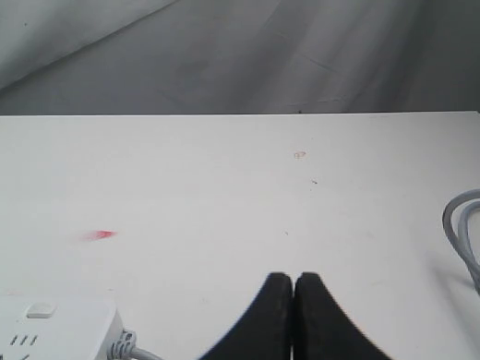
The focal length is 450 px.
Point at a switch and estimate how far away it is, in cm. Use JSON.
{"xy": [41, 310], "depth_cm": 31.5}
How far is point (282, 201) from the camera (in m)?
0.48
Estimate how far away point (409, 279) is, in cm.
38.6
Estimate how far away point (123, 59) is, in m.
0.88
